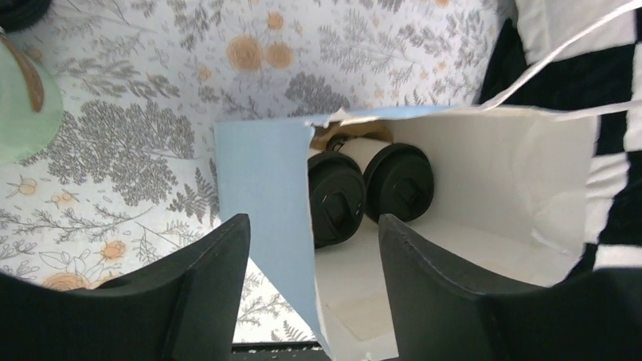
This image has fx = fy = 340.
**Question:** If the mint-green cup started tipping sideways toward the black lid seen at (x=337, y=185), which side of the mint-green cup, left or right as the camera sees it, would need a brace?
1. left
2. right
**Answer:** 2. right

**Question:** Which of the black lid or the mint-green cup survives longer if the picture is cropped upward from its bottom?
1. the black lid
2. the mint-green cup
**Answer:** 2. the mint-green cup

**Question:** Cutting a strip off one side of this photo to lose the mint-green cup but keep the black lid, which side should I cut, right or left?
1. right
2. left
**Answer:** 2. left

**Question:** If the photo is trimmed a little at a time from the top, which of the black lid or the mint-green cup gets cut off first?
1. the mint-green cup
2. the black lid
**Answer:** 1. the mint-green cup

